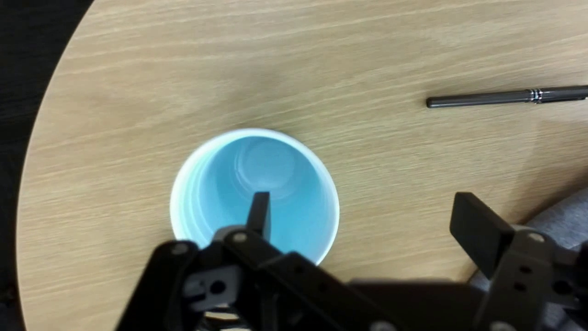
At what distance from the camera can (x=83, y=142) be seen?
0.969ft

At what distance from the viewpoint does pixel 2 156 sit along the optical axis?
108.5 centimetres

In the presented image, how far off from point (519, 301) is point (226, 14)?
0.27m

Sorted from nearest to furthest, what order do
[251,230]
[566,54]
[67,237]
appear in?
[251,230]
[566,54]
[67,237]

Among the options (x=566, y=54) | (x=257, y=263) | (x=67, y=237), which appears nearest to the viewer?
(x=257, y=263)

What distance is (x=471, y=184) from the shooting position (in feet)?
1.03

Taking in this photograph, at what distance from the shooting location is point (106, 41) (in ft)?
0.90

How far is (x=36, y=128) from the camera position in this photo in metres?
0.29

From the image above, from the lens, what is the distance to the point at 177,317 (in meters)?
0.08

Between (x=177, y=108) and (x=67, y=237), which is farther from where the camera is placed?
(x=67, y=237)

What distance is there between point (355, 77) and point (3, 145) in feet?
4.15

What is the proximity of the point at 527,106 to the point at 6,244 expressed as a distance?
4.957ft

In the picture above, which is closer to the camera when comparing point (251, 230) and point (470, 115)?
point (251, 230)

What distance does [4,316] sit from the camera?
1.19 metres

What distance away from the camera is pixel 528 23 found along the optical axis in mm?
278

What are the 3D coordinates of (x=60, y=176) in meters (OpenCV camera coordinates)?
(-0.212, 0.009, 0.303)

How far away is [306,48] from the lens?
0.28 m

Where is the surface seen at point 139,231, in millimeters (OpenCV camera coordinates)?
(-150, 62, 322)

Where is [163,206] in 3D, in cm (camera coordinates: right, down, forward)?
(-12.5, 3.7, 31.6)

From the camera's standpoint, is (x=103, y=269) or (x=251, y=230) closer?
(x=251, y=230)

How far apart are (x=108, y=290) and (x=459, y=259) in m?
0.35

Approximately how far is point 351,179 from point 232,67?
145 mm

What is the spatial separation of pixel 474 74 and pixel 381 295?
0.26 m
